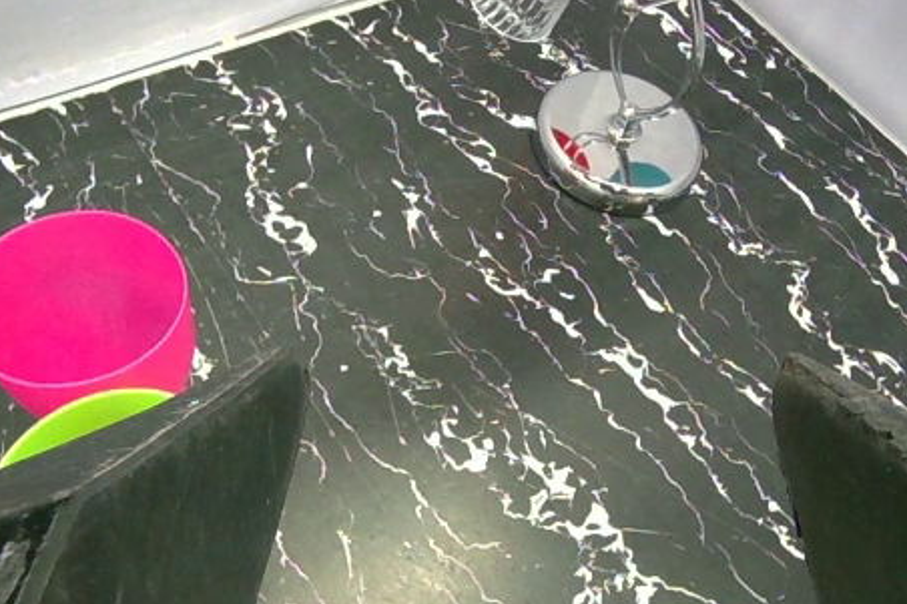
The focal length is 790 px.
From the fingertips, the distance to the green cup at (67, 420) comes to 23 cm.
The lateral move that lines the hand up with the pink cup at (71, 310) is 22 cm to the left.
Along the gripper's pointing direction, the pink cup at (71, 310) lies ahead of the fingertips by 14 cm.
